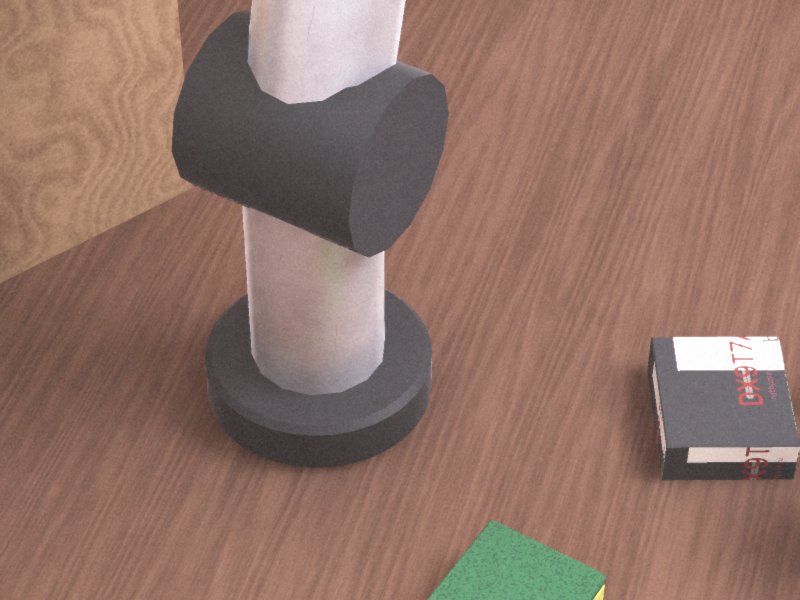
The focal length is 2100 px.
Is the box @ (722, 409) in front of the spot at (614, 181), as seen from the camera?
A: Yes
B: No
A: Yes
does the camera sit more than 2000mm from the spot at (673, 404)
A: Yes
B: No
B: No
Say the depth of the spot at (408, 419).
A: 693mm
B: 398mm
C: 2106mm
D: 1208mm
D: 1208mm
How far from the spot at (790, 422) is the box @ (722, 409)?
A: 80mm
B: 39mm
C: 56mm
B: 39mm
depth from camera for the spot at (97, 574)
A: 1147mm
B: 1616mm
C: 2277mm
A: 1147mm
